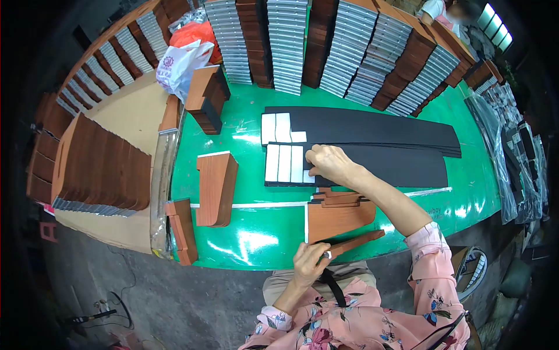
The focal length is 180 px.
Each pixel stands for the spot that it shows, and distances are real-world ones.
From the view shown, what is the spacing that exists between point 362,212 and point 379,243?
0.127 metres

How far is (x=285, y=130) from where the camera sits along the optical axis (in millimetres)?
437

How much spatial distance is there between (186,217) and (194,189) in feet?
0.258

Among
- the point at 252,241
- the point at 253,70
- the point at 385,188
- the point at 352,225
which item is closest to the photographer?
the point at 385,188

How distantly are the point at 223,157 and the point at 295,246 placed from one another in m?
0.253

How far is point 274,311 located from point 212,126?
46.6cm

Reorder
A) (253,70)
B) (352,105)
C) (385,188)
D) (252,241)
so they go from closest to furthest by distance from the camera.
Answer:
(385,188), (252,241), (253,70), (352,105)

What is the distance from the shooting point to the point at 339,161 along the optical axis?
323 millimetres

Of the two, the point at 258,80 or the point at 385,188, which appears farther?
the point at 258,80

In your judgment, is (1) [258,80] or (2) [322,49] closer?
(2) [322,49]

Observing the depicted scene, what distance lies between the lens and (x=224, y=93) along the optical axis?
464mm

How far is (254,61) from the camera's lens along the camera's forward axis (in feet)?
1.296

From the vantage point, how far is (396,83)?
36.1 centimetres

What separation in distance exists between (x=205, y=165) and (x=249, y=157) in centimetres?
11.5

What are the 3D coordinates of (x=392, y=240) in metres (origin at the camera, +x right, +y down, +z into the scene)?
(0.278, 0.170, 0.392)

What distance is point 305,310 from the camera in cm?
36.9

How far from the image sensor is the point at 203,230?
15.45 inches

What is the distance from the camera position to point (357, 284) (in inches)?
16.36

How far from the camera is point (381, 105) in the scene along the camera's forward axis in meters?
0.463

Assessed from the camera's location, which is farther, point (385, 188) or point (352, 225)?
point (352, 225)

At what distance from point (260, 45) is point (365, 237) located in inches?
19.82

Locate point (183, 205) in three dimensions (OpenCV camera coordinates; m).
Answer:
(-0.252, 0.071, 0.372)

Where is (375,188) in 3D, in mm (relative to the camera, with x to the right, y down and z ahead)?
(152, 21, 284)
